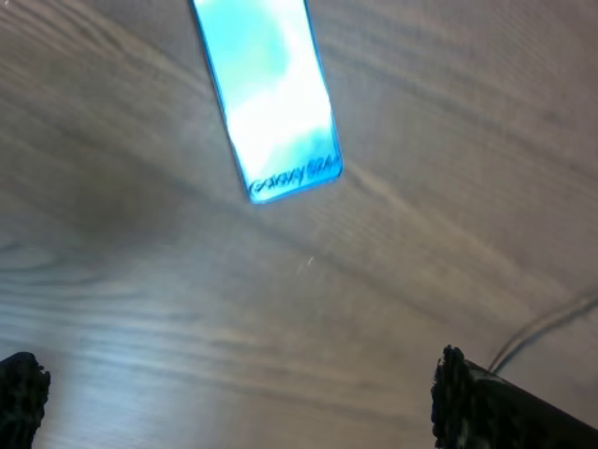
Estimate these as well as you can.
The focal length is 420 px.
Ignoring sideways offset, the phone at pixel (256, 31) is ahead of the fingertips along the tool axis by 23.9 cm.
To line the gripper up with the phone at pixel (256, 31) in its own frame, it must move 7.0 cm up.
